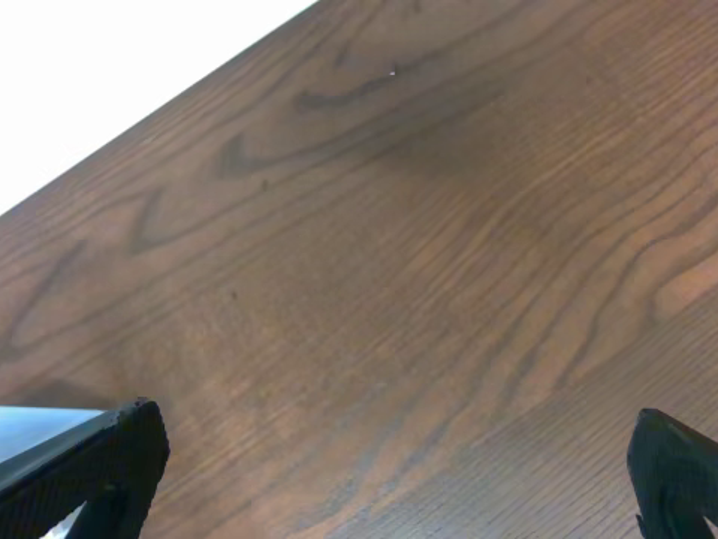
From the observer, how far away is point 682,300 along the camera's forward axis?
11.60 inches

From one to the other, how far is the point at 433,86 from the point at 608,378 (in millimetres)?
240

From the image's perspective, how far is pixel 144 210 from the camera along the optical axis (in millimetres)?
395

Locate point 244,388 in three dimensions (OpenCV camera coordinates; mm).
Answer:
(-80, 83, 347)

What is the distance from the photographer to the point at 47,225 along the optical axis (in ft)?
1.353

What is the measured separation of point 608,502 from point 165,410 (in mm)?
300

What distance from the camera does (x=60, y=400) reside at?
1.229 feet

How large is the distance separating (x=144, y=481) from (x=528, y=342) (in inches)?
10.45

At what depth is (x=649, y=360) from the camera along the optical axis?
292mm

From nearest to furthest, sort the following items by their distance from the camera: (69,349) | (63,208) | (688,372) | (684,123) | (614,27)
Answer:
(688,372) → (684,123) → (614,27) → (69,349) → (63,208)

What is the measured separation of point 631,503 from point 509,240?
7.00 inches

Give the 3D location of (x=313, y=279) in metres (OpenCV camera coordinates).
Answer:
(-0.032, 0.007, 0.352)

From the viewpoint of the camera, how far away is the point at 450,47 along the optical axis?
1.204 ft

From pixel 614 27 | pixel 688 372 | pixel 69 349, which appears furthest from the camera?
pixel 69 349

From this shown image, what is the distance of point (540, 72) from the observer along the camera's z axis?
347 millimetres

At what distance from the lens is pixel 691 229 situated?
302 mm

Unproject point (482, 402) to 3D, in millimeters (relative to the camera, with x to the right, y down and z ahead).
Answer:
(80, 86, 309)

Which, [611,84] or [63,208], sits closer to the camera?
[611,84]

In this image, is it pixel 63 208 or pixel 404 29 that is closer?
pixel 404 29

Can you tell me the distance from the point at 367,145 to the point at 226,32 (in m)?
0.163

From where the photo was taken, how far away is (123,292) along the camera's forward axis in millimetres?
384

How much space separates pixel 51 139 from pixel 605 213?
1.454ft
